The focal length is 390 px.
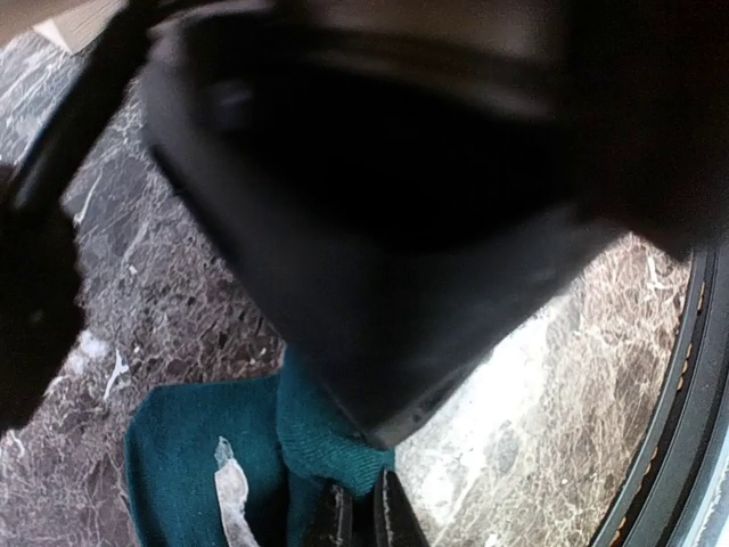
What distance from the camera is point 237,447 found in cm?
10.2

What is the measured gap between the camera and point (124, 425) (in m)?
0.11

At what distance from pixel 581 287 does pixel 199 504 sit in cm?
15.3

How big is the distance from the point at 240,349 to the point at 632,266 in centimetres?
16.0

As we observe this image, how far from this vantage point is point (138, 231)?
0.13 meters

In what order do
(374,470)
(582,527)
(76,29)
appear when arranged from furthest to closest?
(76,29)
(582,527)
(374,470)

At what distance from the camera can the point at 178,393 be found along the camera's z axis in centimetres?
11.0

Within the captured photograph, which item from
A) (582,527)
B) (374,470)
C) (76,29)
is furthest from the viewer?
(76,29)

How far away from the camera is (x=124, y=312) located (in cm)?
12.0

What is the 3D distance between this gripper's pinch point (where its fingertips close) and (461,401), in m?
0.05

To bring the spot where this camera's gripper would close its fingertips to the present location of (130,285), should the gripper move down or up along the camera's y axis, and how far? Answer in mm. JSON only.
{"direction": "up", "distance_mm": 48}

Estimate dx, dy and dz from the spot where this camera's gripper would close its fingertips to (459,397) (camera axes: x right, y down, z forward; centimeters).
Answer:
(3.2, -1.2, 3.1)

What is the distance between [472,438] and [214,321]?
3.65 inches

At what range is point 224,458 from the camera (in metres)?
0.10

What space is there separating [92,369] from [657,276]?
0.762 feet

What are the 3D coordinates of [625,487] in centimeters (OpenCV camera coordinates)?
(10.7, 8.4, 11.3)

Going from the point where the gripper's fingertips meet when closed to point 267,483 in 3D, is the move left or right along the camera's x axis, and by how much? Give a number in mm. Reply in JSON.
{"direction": "left", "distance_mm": 27}

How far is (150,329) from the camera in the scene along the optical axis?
11.9 centimetres

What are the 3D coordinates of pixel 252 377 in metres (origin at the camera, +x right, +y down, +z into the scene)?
(-0.032, 0.032, 0.116)

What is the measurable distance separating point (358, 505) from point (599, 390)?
0.335 feet

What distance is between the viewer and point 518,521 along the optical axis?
109mm

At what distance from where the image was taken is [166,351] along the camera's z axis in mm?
118

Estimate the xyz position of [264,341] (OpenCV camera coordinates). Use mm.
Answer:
(-29, 21, 122)

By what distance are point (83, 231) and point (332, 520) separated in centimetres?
13.5

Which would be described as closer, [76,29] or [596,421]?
[596,421]
